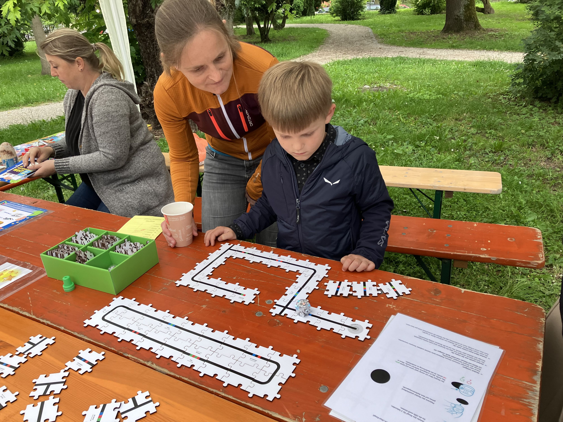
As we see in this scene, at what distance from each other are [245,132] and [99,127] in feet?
3.50

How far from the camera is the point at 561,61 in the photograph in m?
5.93

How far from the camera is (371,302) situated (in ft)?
4.86

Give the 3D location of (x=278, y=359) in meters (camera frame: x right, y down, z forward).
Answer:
(-0.01, 0.46, 1.25)

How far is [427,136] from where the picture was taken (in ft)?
19.2

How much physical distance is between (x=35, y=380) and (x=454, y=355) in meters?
1.27

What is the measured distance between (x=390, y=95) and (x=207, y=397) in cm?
753

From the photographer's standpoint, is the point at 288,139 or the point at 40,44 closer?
the point at 288,139

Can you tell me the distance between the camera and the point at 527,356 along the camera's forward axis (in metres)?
1.21

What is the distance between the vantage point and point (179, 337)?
137 cm

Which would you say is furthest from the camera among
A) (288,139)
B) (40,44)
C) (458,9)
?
(458,9)

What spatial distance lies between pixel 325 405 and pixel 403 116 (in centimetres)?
638

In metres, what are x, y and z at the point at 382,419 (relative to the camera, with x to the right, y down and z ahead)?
(0.26, 0.53, 1.04)

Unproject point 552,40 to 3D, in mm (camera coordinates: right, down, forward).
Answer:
(3970, -2496, 5926)

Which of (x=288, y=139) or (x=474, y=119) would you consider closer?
(x=288, y=139)

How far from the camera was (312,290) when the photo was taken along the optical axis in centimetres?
157

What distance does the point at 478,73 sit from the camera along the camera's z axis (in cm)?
901

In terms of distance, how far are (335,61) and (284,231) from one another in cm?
1192

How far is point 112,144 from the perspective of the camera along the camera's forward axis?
9.27 ft

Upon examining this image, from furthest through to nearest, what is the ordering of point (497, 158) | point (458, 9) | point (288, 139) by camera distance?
point (458, 9)
point (497, 158)
point (288, 139)

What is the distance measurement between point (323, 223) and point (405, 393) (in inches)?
40.1

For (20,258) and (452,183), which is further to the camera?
(452,183)

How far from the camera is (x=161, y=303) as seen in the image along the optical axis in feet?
5.09
